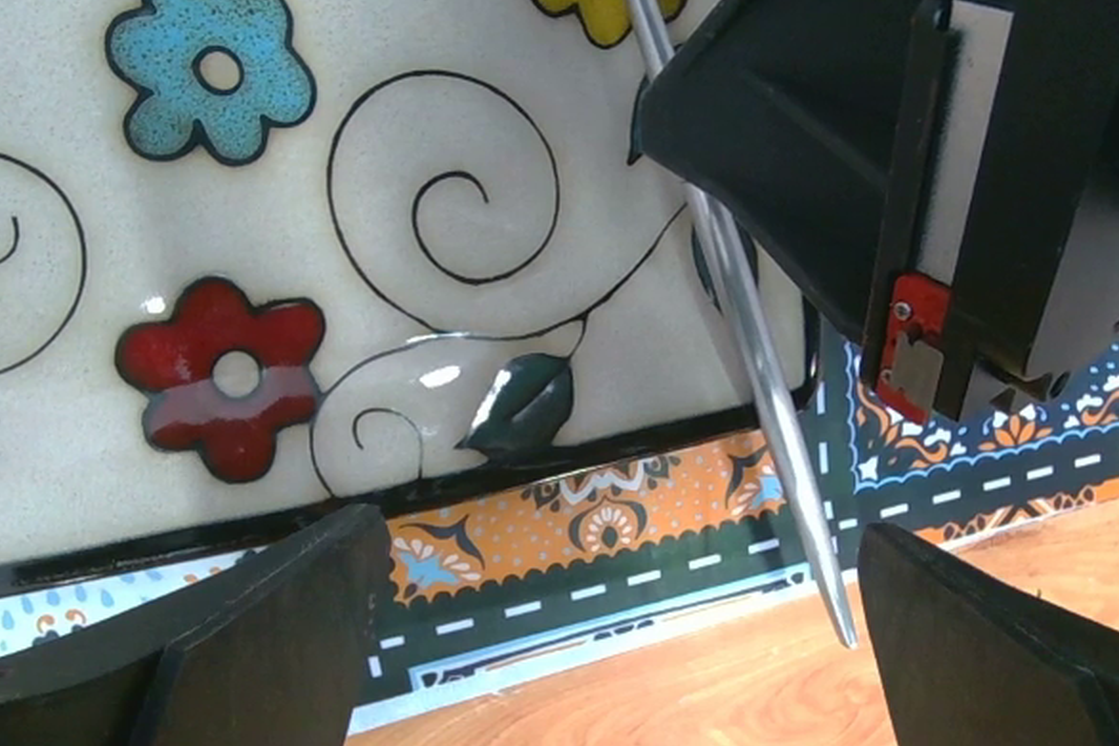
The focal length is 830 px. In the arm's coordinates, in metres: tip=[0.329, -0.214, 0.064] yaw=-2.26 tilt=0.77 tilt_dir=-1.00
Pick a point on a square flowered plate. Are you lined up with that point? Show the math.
Square flowered plate: pixel (245, 229)
Where the gripper would land, going straight down: (562, 481)
Offset right in the image ≈ -0.066 m
Offset up in the image ≈ 0.055 m
Image right, in the arm's axes = (cos(yaw), sin(yaw)) = (cos(-2.26), sin(-2.26)) = (-0.636, -0.772)
Image up, in the arm's axes = (-sin(yaw), cos(yaw)) = (0.772, -0.636)
Move = offset right × image right + offset up × image up = -0.066 × (-0.636, -0.772) + 0.055 × (0.772, -0.636) = (0.084, 0.016) m
Target = tip + move = (0.329, -0.214) + (0.084, 0.016) = (0.413, -0.198) m
Distance to move = √(0.084² + 0.016²) = 0.086 m
Lined up (within 0.02 m)? 0.086 ≥ 0.02, so no
